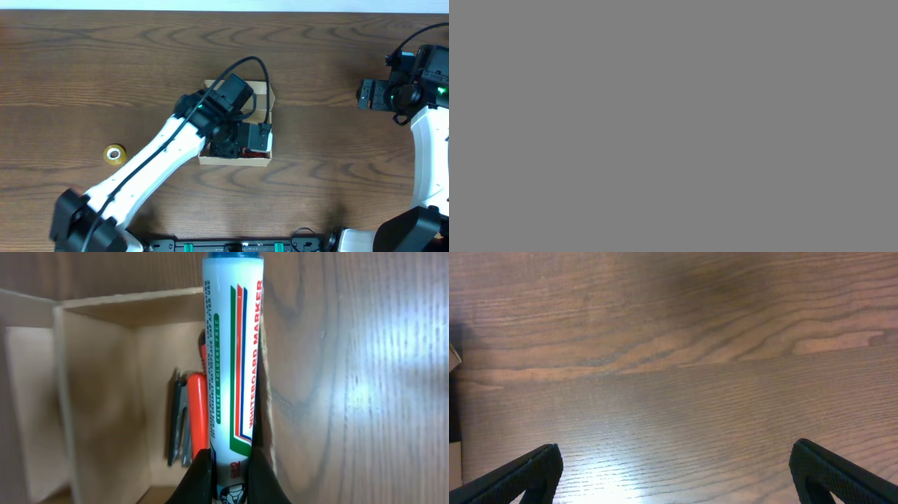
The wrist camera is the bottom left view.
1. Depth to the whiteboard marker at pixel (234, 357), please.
About 2.5 inches
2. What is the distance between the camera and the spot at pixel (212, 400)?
About 2.9 inches
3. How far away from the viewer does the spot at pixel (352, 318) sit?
About 9.0 inches
